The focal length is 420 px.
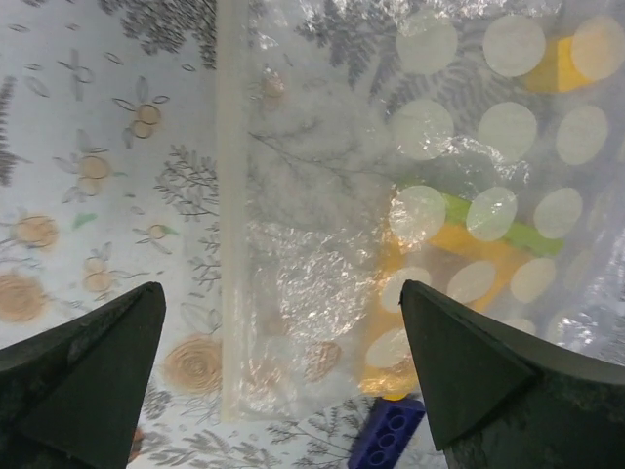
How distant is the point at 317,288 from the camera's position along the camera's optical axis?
0.251m

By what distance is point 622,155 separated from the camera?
0.275 m

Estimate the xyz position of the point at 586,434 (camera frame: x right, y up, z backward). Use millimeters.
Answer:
(38, -28, -61)

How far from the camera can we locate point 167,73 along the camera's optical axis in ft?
0.626

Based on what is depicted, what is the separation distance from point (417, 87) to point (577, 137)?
0.365ft

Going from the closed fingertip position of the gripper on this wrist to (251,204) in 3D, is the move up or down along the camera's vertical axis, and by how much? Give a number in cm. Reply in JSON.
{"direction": "up", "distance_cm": 3.6}

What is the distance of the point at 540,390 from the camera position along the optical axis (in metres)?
0.072

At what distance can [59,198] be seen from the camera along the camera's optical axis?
0.642ft

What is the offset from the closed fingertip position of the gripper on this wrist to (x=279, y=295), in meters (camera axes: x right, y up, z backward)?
(-0.009, -0.016, -0.097)

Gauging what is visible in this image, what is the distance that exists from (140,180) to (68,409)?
14.1cm

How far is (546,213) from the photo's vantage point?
0.902ft

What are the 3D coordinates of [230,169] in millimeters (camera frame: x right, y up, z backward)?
(-42, 33, -213)

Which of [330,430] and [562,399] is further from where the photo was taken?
[330,430]

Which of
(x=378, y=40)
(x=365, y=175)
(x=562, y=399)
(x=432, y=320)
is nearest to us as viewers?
(x=562, y=399)

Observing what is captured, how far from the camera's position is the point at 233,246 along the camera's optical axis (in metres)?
0.228

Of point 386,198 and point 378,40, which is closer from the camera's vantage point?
point 378,40

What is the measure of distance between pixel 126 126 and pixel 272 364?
0.529 ft

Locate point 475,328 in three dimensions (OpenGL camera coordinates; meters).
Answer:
(0.038, -0.022, -0.102)

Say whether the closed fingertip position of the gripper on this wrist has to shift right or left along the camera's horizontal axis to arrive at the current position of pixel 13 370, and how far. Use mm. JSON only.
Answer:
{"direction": "left", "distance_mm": 41}

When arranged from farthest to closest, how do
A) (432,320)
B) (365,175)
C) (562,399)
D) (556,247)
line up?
1. (556,247)
2. (365,175)
3. (432,320)
4. (562,399)

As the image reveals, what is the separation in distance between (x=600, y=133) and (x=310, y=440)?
0.269 meters

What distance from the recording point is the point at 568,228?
0.932 feet

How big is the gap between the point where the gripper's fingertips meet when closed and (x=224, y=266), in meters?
0.090

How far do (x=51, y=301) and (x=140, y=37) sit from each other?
14.0 cm

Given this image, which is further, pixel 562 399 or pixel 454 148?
pixel 454 148

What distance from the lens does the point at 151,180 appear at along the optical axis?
0.672ft

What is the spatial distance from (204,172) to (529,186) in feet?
0.635
